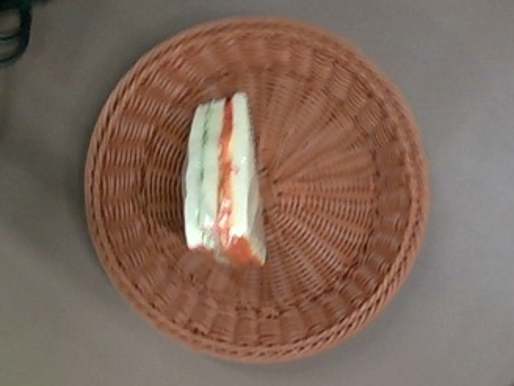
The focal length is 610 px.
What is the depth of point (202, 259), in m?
0.575
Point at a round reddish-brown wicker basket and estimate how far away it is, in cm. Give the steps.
Pixel: (340, 162)
Endpoints: (257, 19), (257, 361)
Apparent size = 361 − 19 = 342 px
Physical size ≈ 29.1 cm
Depth = focal length × physical size / apparent size = 610 × 29.1 / 342 = 51.9 cm
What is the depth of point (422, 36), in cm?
54.0
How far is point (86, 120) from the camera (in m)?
0.563
